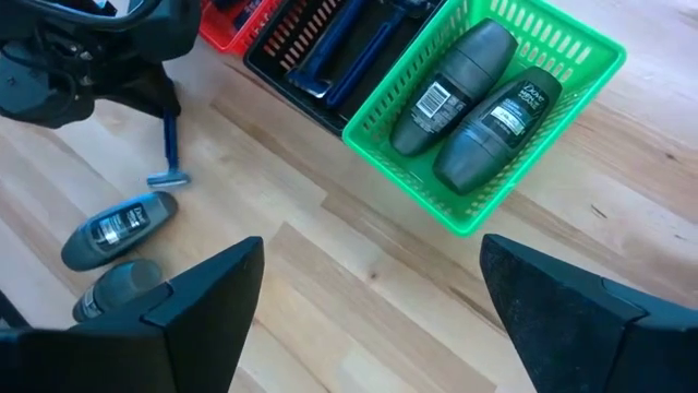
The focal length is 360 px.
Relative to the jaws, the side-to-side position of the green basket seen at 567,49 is five inches right.
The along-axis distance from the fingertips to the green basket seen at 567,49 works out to six inches.
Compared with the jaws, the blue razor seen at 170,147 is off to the left.
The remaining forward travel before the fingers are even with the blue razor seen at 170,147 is ten inches.
